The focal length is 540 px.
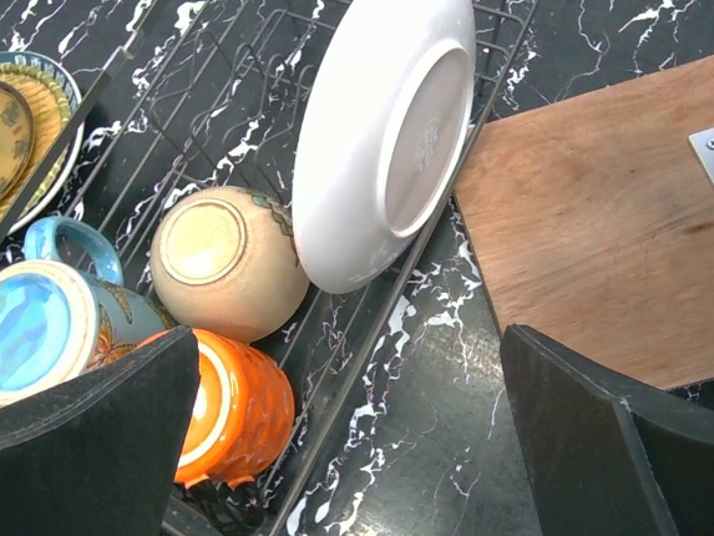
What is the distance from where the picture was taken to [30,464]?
2.85 inches

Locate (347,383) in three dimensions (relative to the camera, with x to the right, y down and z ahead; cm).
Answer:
(-0.7, 7.7, 36.0)

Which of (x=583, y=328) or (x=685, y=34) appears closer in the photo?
(x=583, y=328)

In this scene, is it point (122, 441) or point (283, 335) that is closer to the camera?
point (122, 441)

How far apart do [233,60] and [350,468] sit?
365 mm

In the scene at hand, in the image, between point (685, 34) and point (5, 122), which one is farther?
point (5, 122)

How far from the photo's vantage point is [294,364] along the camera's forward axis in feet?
1.306

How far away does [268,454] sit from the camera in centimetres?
33.4

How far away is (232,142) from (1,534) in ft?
1.403

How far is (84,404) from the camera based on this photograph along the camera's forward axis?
0.089 metres

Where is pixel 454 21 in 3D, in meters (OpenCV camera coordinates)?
(0.051, -0.130, 0.283)

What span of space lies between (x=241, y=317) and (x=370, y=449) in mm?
127

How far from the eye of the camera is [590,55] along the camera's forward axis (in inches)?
16.99

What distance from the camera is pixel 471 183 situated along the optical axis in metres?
0.404

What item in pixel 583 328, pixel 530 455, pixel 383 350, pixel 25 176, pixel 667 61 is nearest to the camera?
pixel 530 455

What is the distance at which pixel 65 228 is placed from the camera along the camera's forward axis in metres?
0.349

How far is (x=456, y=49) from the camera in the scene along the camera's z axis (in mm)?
285

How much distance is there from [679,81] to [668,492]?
0.419 meters

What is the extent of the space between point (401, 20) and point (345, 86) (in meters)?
0.044

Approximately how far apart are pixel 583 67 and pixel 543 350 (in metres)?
0.386

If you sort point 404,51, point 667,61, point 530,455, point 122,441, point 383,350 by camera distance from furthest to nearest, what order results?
1. point 667,61
2. point 383,350
3. point 404,51
4. point 530,455
5. point 122,441

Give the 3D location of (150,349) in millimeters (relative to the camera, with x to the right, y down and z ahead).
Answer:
(-47, 18, 122)

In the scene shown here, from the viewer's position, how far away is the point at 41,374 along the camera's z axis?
0.277 m
